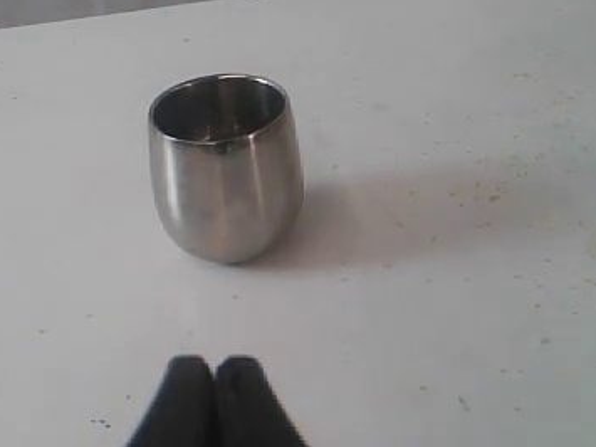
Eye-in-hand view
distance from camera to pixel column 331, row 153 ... 48.1 cm.
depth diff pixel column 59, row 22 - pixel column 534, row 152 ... 21.9 cm.
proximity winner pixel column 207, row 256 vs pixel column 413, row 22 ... Pixel column 207, row 256.
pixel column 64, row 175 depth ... 47.9 cm.
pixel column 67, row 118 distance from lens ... 54.1 cm.
